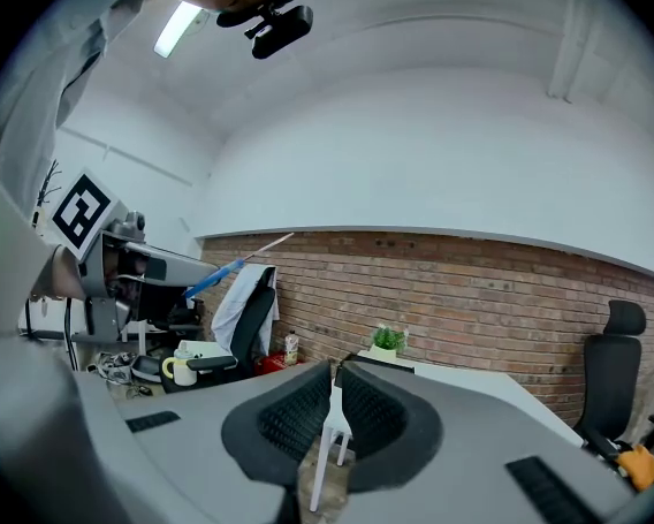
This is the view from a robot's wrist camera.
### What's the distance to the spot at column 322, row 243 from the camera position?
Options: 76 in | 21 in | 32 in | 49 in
49 in

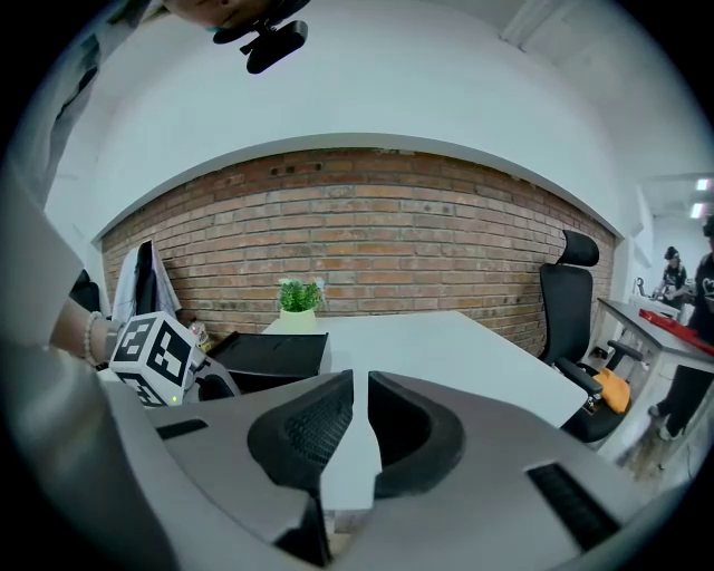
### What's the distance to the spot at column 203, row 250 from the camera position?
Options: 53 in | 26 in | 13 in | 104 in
26 in

